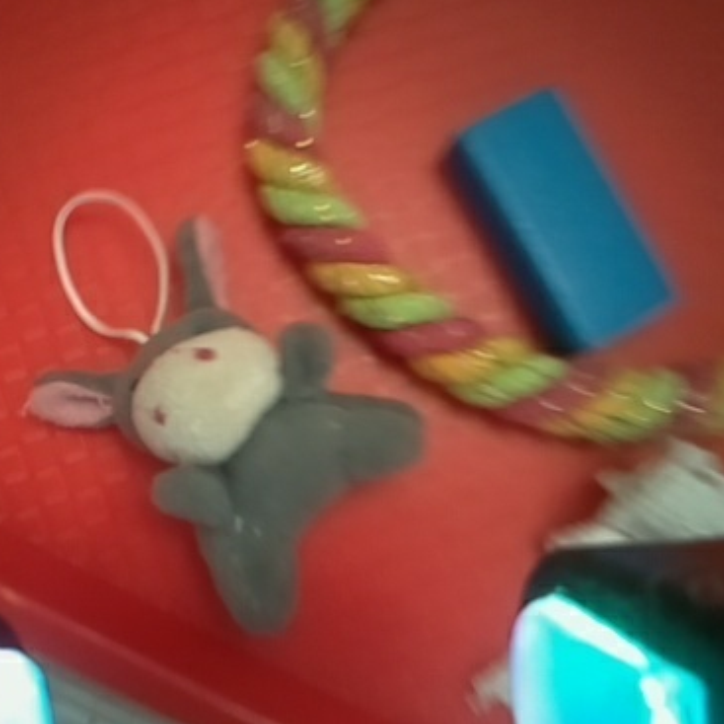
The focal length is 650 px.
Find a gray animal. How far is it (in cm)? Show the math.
Location: (249, 431)
Edge pixels: (159, 506), (322, 332)
Size in the image = sqrt((322 - 159)**2 + (506 - 332)**2) = 238 px
Physical size ~ 4.8 cm
Distance = focal length * physical size / size in the image = 650 * 4.8 / 238 = 13.1 cm
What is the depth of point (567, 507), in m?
0.162
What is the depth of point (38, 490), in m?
0.159
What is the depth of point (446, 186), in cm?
16.6
